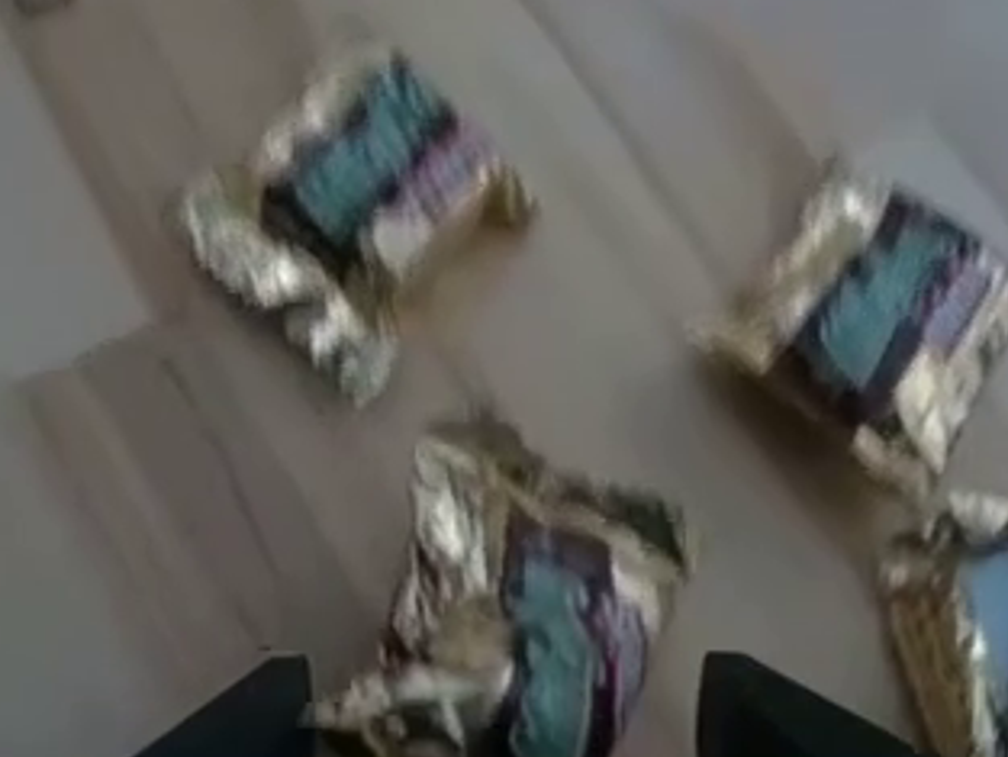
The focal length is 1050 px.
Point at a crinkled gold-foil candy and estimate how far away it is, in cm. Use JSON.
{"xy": [478, 723], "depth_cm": 9.3}
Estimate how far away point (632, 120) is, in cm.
15.1
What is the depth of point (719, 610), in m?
0.13
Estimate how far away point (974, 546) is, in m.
0.12
